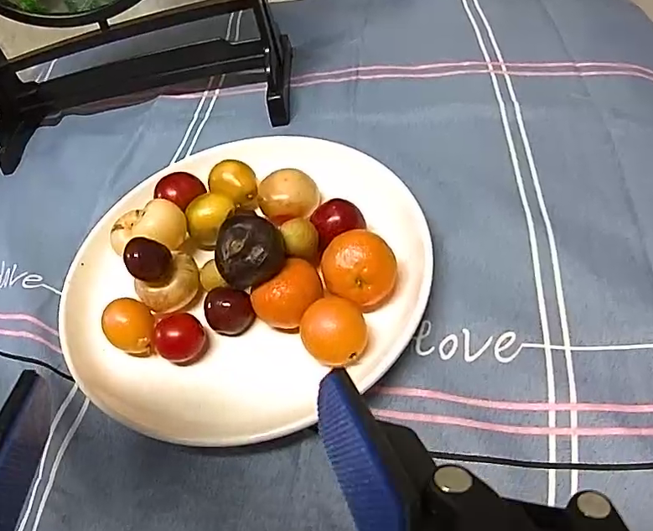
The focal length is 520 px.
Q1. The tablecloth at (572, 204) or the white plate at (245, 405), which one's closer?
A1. The white plate.

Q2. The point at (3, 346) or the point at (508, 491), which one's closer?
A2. The point at (508, 491).

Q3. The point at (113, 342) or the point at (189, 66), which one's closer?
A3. The point at (113, 342).

